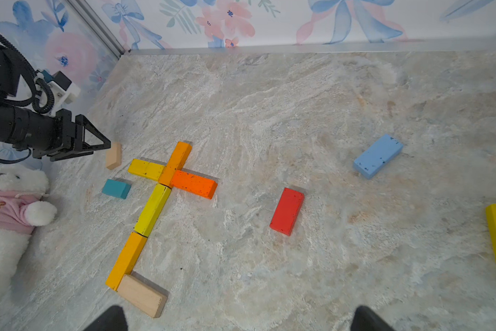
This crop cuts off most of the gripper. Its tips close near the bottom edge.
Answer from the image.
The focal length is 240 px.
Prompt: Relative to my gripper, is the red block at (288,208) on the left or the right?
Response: Right.

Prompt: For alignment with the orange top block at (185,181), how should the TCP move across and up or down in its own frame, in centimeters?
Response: 10.3 cm left; 10.5 cm down.

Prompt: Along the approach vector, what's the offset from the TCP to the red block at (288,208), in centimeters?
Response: Approx. 23.4 cm.

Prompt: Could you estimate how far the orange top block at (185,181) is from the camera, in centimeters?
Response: Approx. 43.3 cm.

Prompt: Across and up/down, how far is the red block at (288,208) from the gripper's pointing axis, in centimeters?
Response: 6.6 cm right; 9.9 cm down.

